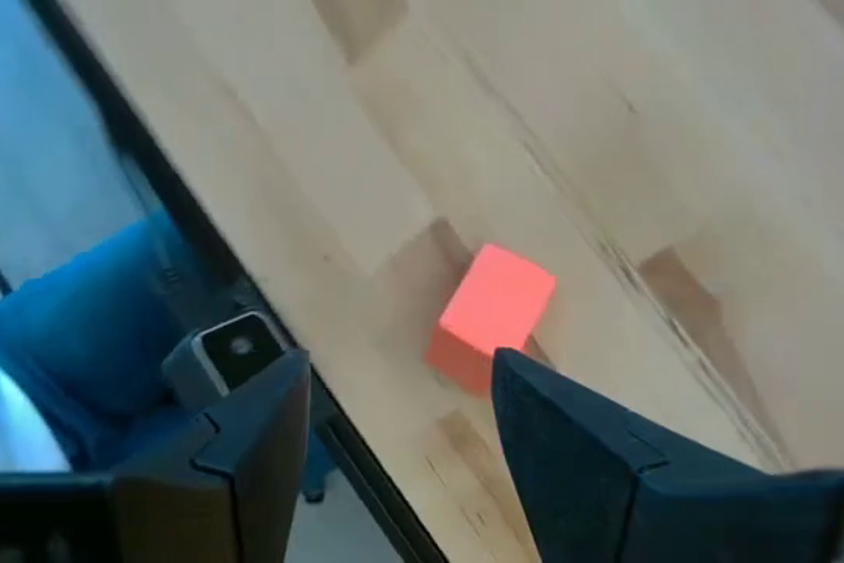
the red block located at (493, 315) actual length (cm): 5.7
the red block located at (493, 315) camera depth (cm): 18.2
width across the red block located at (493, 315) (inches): 1.2
